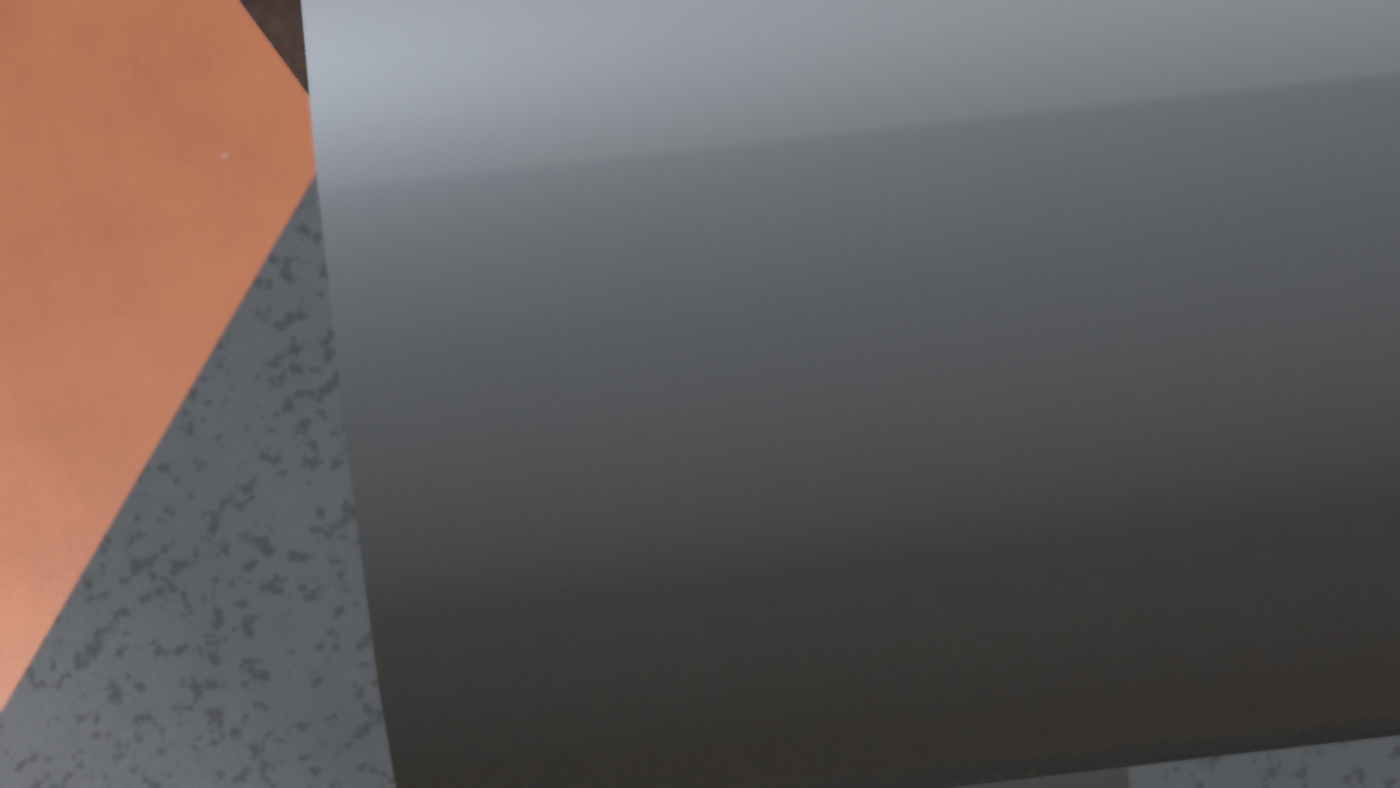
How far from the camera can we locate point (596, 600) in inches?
12.99

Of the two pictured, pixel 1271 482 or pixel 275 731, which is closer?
pixel 1271 482

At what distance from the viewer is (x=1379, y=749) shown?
80.8 cm

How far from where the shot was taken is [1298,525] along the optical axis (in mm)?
333

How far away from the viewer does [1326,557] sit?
1.097 ft

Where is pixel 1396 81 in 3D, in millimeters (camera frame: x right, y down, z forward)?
(58, -26, 326)

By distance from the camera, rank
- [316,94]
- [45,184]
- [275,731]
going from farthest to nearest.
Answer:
[45,184] → [275,731] → [316,94]

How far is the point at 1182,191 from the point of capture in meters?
0.325

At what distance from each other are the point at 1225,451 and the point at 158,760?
20.02 inches

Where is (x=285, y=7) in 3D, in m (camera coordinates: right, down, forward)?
(-0.045, -0.042, 0.424)

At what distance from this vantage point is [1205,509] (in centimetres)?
33.1

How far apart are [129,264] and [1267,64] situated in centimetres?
55.9

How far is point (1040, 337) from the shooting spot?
324mm

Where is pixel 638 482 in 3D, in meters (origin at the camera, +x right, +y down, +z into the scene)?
(-0.005, 0.007, 0.325)

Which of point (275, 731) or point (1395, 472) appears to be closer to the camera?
point (1395, 472)

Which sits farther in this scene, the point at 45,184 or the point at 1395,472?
the point at 45,184

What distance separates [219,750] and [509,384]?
1.638 ft

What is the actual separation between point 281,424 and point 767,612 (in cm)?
51.8

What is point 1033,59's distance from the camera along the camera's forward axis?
326 millimetres

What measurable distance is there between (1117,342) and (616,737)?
0.057 m

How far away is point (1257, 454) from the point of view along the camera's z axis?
330 millimetres

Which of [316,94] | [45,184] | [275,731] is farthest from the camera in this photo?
[45,184]
